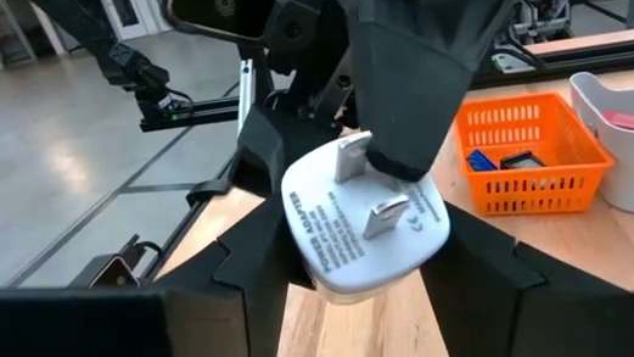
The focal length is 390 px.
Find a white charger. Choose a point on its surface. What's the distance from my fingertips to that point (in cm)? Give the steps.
Where the fingertips would meet: pixel (352, 205), depth ≈ 10.9 cm
White charger: pixel (366, 218), depth ≈ 8.0 cm
Ahead = object depth − fingertip depth = 8.0 − 10.9 = -2.9 cm
Right of the fingertips ≈ 0.0 cm
Down from the fingertips ≈ -0.2 cm
Straight-line distance = √(ahead² + right² + down²) = √((-2.9)² + 0.0² + (-0.2)²) = 2.9 cm
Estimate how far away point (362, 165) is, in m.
0.083
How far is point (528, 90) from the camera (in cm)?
54.9
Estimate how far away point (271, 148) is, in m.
0.144
